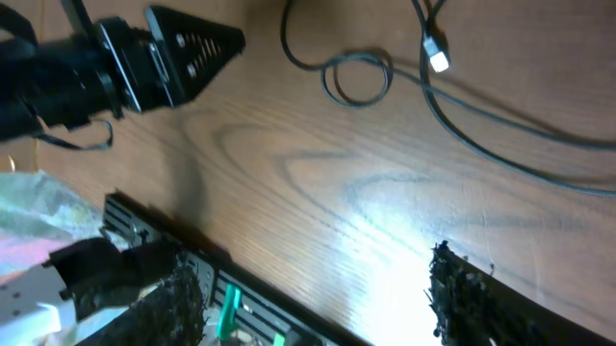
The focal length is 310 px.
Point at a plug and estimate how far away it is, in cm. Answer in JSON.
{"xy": [439, 61], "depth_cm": 27.9}
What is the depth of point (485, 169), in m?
0.275
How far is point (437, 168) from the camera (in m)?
0.296
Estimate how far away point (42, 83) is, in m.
0.201
